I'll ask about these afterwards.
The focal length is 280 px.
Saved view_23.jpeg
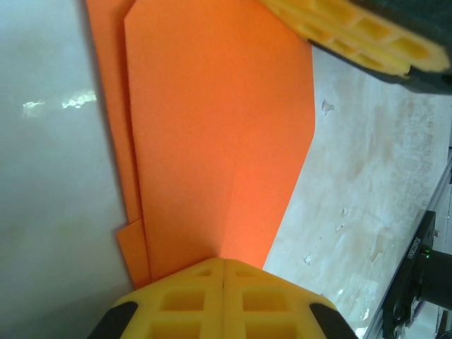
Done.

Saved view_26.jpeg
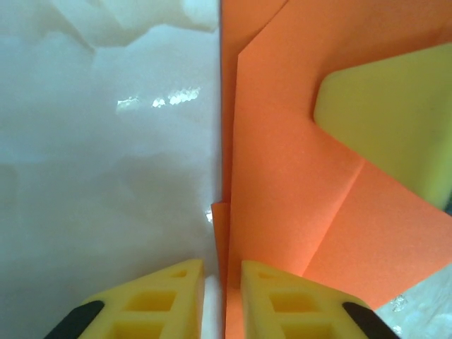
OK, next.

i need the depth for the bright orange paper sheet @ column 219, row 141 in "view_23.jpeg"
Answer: The camera is 9 cm from the bright orange paper sheet @ column 219, row 141 in "view_23.jpeg".
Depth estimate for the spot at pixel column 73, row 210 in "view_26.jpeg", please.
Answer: That's 7 cm.
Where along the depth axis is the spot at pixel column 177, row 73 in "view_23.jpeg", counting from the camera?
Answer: Depth: 7 cm.
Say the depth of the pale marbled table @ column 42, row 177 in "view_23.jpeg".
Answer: The pale marbled table @ column 42, row 177 in "view_23.jpeg" sits about 6 cm away.
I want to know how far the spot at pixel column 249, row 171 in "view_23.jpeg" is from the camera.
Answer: About 10 cm.
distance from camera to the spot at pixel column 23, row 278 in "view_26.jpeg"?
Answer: 7 cm.
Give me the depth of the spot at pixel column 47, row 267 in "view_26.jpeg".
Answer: Estimated at 7 cm.
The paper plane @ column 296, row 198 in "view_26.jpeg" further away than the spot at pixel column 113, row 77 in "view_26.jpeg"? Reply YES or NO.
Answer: YES
